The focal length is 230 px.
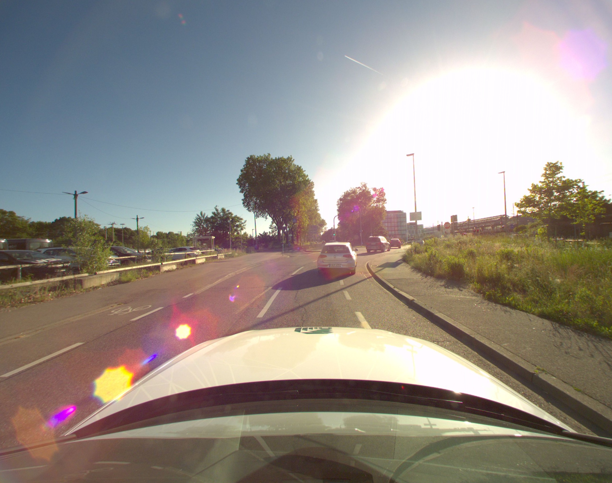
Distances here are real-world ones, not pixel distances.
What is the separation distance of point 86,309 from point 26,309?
1.57 meters

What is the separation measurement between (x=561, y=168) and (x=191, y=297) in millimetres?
24974

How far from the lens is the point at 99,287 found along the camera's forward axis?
28.2 feet

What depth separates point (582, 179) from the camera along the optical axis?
1558 centimetres

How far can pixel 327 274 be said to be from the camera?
1031 centimetres

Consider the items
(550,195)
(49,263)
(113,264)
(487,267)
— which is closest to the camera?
(487,267)

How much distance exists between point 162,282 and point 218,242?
2593cm

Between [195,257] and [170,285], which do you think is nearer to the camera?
[170,285]

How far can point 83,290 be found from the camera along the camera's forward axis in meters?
8.02

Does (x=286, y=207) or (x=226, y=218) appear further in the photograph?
(x=286, y=207)

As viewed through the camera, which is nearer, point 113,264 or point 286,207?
point 113,264

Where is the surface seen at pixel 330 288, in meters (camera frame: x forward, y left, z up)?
(7.24, -0.64, -1.51)

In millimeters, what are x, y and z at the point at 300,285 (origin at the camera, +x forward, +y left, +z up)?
(7823, 344, -1544)

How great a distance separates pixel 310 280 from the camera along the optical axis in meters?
8.85

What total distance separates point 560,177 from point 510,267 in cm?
1615

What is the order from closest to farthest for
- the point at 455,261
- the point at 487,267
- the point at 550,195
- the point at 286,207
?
1. the point at 487,267
2. the point at 455,261
3. the point at 550,195
4. the point at 286,207

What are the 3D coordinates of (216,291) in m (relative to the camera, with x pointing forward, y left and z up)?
(7.58, 3.12, -1.67)

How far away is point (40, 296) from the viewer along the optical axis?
680 cm

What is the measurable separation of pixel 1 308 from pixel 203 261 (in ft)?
38.8

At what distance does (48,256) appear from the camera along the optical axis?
11.3 metres

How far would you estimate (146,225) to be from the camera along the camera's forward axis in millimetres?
15512

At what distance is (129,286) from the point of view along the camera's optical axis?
873 cm

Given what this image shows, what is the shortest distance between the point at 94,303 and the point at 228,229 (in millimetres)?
27152
